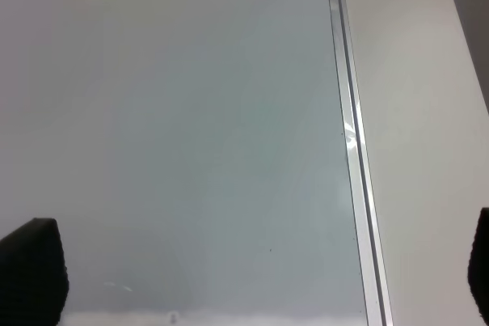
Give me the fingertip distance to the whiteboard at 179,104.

approx 33.8 cm

